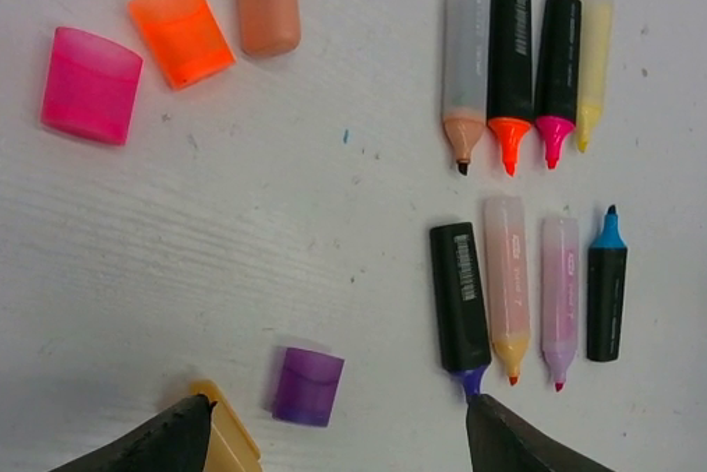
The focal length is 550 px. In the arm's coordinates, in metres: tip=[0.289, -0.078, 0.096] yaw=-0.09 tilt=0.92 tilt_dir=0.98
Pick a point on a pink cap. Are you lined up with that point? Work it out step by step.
Pink cap: pixel (92, 85)
Going straight down, the gripper lands at: (237, 357)
Offset right in the image ≈ -0.053 m
Offset up in the image ≈ 0.095 m
Image right, in the arm's axes = (cos(yaw), sin(yaw)) = (cos(-0.09), sin(-0.09)) = (0.996, -0.090)
Image up, in the arm's axes = (-sin(yaw), cos(yaw)) = (0.090, 0.996)
Move = offset right × image right + offset up × image up = -0.053 × (0.996, -0.090) + 0.095 × (0.090, 0.996) = (-0.044, 0.099) m
New position = tip + move = (0.289, -0.078) + (-0.044, 0.099) = (0.245, 0.021) m
Length of the move = √((-0.044)² + 0.099²) = 0.108 m
Lined up (within 0.02 m)? 0.108 ≥ 0.02, so no
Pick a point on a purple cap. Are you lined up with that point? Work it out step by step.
Purple cap: pixel (307, 384)
Going straight down, the gripper lands at: (237, 357)
Offset right in the image ≈ 0.025 m
Offset up in the image ≈ -0.012 m
Image right, in the arm's axes = (cos(yaw), sin(yaw)) = (cos(-0.09), sin(-0.09)) = (0.996, -0.090)
Image up, in the arm's axes = (-sin(yaw), cos(yaw)) = (0.090, 0.996)
Move = offset right × image right + offset up × image up = 0.025 × (0.996, -0.090) + (-0.012) × (0.090, 0.996) = (0.024, -0.014) m
New position = tip + move = (0.289, -0.078) + (0.024, -0.014) = (0.313, -0.092) m
Length of the move = √(0.024² + (-0.014)²) = 0.028 m
Lined up (within 0.02 m)? 0.028 ≥ 0.02, so no
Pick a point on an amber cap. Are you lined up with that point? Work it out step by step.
Amber cap: pixel (230, 454)
Going straight down, the gripper lands at: (237, 357)
Offset right in the image ≈ -0.009 m
Offset up in the image ≈ -0.033 m
Image right, in the arm's axes = (cos(yaw), sin(yaw)) = (cos(-0.09), sin(-0.09)) = (0.996, -0.090)
Image up, in the arm's axes = (-sin(yaw), cos(yaw)) = (0.090, 0.996)
Move = offset right × image right + offset up × image up = -0.009 × (0.996, -0.090) + (-0.033) × (0.090, 0.996) = (-0.012, -0.032) m
New position = tip + move = (0.289, -0.078) + (-0.012, -0.032) = (0.277, -0.110) m
Length of the move = √((-0.012)² + (-0.032)²) = 0.034 m
Lined up (within 0.02 m)? 0.034 ≥ 0.02, so no
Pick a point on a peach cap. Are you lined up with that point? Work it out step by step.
Peach cap: pixel (267, 10)
Going straight down, the gripper lands at: (237, 357)
Offset right in the image ≈ 0.006 m
Offset up in the image ≈ 0.132 m
Image right, in the arm's axes = (cos(yaw), sin(yaw)) = (cos(-0.09), sin(-0.09)) = (0.996, -0.090)
Image up, in the arm's axes = (-sin(yaw), cos(yaw)) = (0.090, 0.996)
Move = offset right × image right + offset up × image up = 0.006 × (0.996, -0.090) + 0.132 × (0.090, 0.996) = (0.018, 0.131) m
New position = tip + move = (0.289, -0.078) + (0.018, 0.131) = (0.307, 0.053) m
Length of the move = √(0.018² + 0.131²) = 0.132 m
Lined up (within 0.02 m)? 0.132 ≥ 0.02, so no
